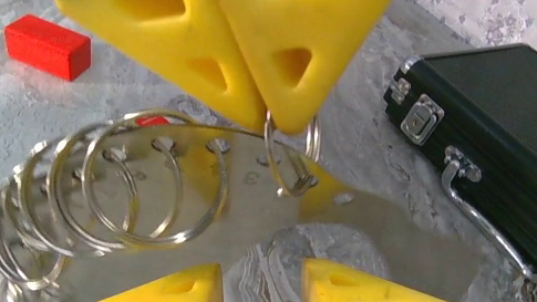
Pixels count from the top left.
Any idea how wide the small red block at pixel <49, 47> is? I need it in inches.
Probably around 1.5 in.
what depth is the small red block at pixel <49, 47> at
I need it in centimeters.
Looks like 33.7 cm.
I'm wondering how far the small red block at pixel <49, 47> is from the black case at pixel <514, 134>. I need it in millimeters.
~366 mm
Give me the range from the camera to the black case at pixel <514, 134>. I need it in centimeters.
It's about 32.7 cm away.
